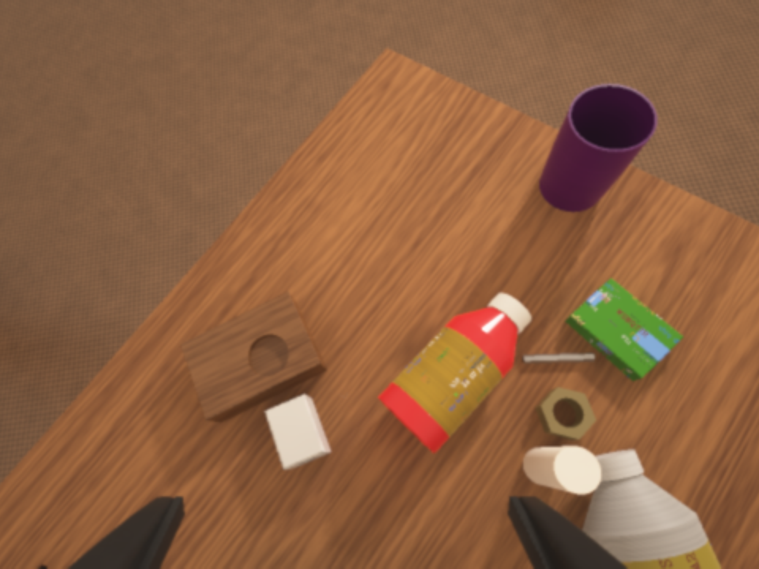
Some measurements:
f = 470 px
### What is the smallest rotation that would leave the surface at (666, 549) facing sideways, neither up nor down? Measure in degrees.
86

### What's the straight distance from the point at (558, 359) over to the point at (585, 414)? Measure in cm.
4.3

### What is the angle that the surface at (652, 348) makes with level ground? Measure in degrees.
0

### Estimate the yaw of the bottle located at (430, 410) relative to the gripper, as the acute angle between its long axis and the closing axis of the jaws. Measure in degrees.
45

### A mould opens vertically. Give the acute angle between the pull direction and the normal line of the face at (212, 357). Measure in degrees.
0

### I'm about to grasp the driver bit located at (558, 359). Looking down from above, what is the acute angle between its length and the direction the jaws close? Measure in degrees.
0

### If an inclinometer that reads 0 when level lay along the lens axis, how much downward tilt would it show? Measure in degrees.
70

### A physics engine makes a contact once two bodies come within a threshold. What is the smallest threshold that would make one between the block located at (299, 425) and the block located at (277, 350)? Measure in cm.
1.3

